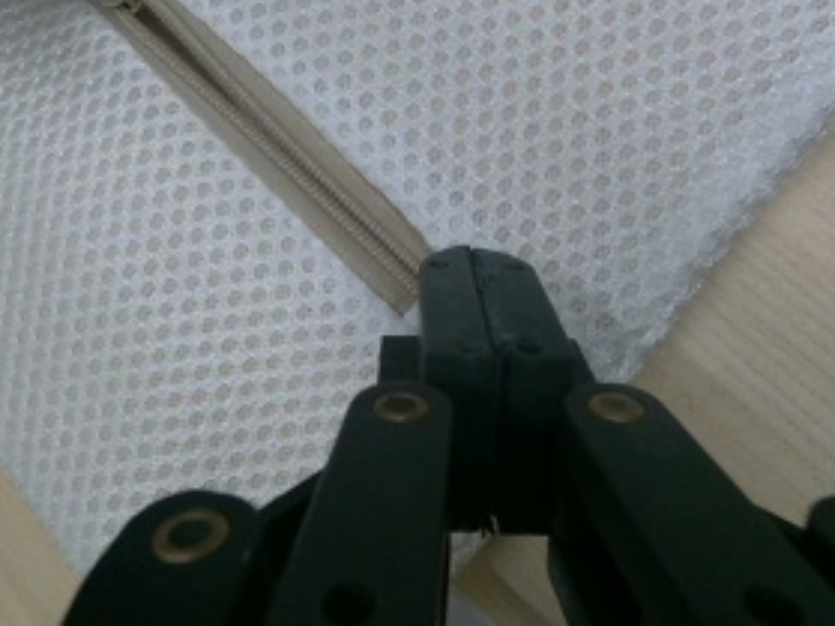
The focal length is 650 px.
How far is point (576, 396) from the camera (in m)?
0.071
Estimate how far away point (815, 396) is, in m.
0.102
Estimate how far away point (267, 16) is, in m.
0.125
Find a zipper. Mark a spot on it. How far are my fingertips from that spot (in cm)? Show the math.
Where the fingertips would meet: at (466, 304), depth ≈ 11.2 cm
Zipper: at (267, 133), depth ≈ 12.1 cm
Forward = object depth - fingertip depth = 12.1 - 11.2 = 0.9 cm
Right of the fingertips ≈ -3.6 cm
Down from the fingertips ≈ -3.1 cm
Total distance = sqrt(forward^2 + right^2 + down^2) = sqrt(0.9^2 + (-3.6)^2 + (-3.1)^2) = 4.8 cm
